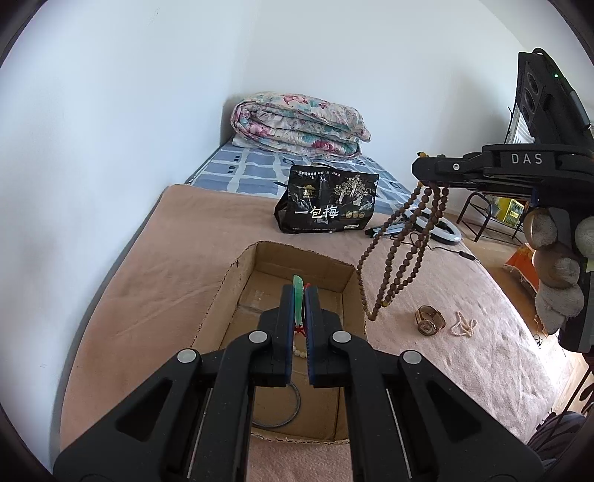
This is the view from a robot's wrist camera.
To put the black snack bag at x=322, y=198 at the cardboard box at x=252, y=285, which way in the frame must it move? Pick up or down.
A) up B) down
B
To end up at the black snack bag at x=322, y=198, does the cardboard box at x=252, y=285 have to move farther from the camera or closer to it?
A) farther B) closer
A
Check this for me: is the black snack bag at x=322, y=198 wider than 9 cm?
A) No B) Yes
B
